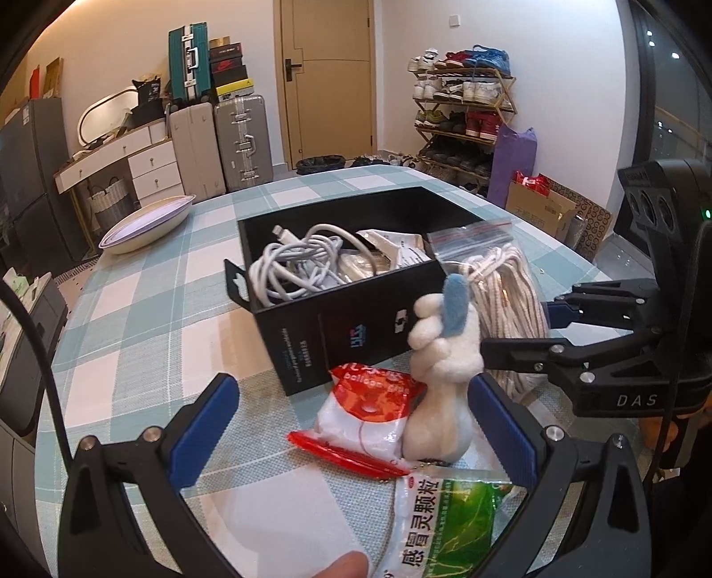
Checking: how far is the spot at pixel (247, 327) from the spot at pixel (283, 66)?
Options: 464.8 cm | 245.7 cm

245.7 cm

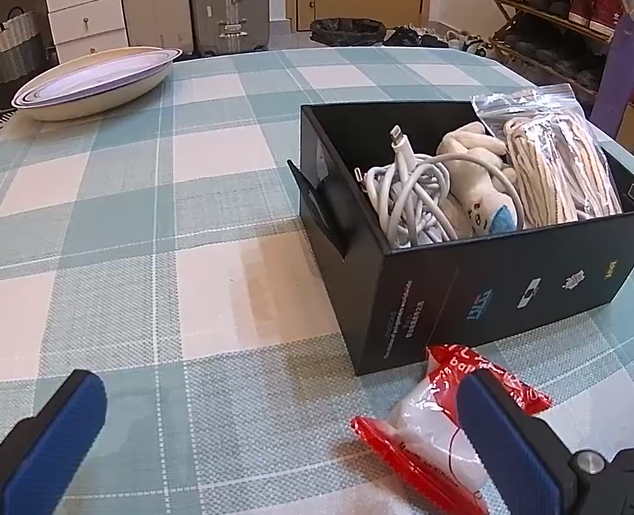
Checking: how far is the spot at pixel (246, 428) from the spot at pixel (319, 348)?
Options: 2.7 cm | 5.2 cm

5.2 cm

